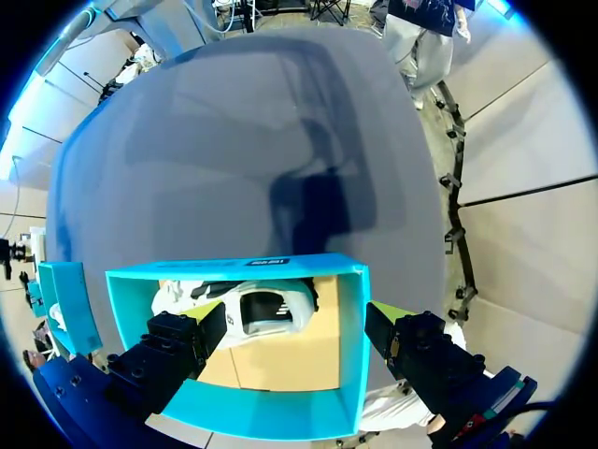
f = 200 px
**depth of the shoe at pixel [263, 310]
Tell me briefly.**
Looks like 23 cm.

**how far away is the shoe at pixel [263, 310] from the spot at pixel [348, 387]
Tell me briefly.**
~21 cm

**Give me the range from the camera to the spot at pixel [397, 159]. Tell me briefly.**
It's 33 cm away.

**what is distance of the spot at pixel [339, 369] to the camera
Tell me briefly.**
Estimated at 31 cm.

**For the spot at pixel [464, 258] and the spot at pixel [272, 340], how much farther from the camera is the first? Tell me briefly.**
That's about 75 cm.

